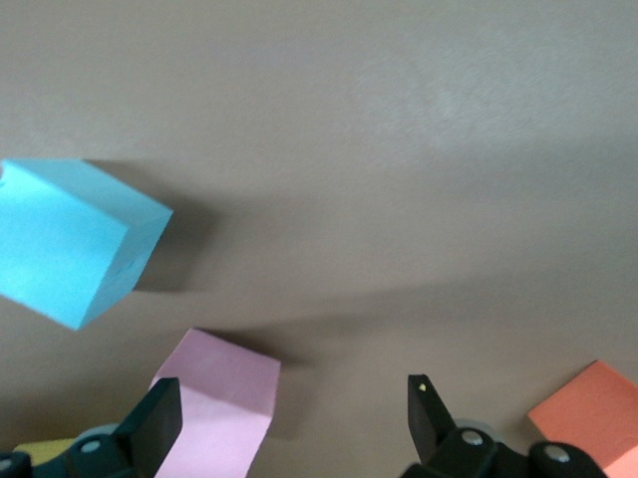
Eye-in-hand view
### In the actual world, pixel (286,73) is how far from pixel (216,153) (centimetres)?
around 6.1 cm

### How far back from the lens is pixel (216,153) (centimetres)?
around 22.4 cm

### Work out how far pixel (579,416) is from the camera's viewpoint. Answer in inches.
around 9.4 in

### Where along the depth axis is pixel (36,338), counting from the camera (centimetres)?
around 24.3 cm

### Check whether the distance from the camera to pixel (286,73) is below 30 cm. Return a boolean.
true

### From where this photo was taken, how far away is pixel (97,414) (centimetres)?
around 25.5 cm

